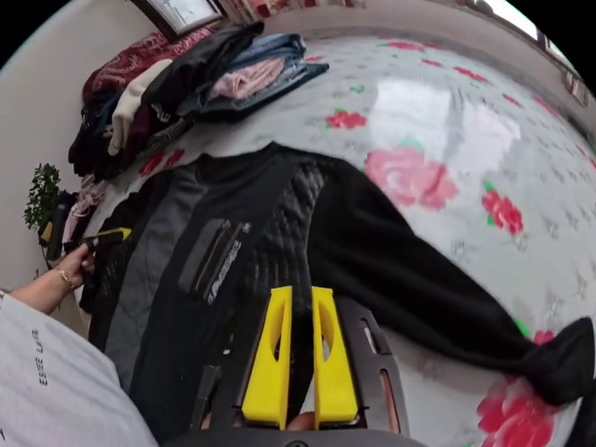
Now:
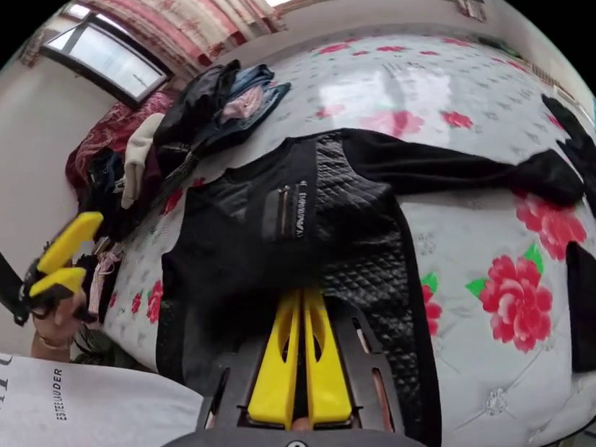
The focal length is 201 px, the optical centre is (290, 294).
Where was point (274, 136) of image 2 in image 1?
[266, 131]
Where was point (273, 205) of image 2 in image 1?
[204, 242]
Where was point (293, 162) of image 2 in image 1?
[257, 184]
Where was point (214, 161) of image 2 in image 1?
[203, 134]
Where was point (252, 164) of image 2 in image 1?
[227, 160]
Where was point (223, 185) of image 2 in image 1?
[189, 175]
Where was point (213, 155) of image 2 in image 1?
[205, 125]
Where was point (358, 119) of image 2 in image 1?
[371, 148]
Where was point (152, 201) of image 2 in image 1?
[138, 154]
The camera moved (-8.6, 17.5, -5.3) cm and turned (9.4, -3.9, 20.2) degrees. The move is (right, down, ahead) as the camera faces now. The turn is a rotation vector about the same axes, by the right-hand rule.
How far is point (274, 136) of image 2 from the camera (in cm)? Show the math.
Match in image 1: (266, 131)
Lens distortion: too large to triangulate
Depth by eye ≈ 43.9 cm
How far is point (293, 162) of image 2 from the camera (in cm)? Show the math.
Match in image 1: (257, 184)
Lens distortion: too large to triangulate
Depth by eye ≈ 36.6 cm
